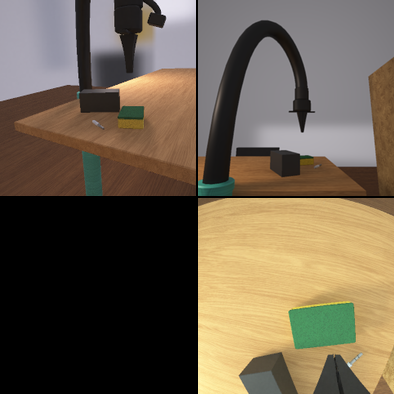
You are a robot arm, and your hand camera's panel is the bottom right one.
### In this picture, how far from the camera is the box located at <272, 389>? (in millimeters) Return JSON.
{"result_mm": 192}

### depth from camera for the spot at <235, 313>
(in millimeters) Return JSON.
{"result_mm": 266}

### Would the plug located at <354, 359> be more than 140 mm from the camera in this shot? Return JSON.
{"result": true}

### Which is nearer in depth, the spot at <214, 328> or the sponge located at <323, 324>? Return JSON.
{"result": "sponge located at <323, 324>"}

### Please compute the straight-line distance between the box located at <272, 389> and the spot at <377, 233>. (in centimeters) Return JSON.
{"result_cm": 31.6}

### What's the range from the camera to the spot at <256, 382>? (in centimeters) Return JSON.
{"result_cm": 19.5}

